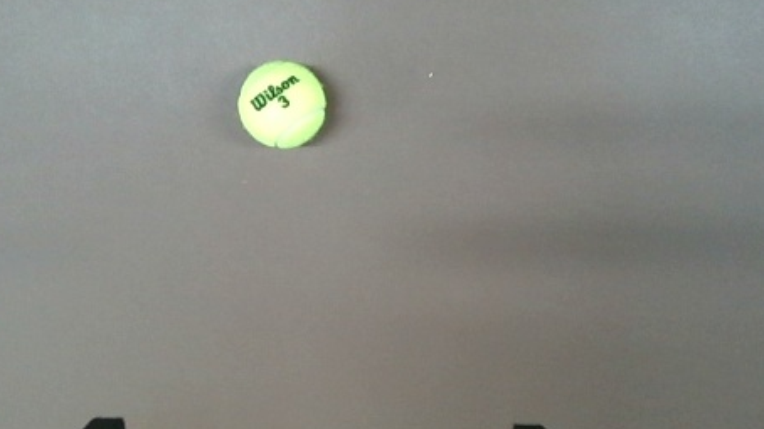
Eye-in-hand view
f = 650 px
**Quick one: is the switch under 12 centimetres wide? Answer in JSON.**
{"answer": null}

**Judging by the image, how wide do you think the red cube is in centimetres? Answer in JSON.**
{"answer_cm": null}

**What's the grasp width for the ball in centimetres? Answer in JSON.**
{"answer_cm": 6.9}

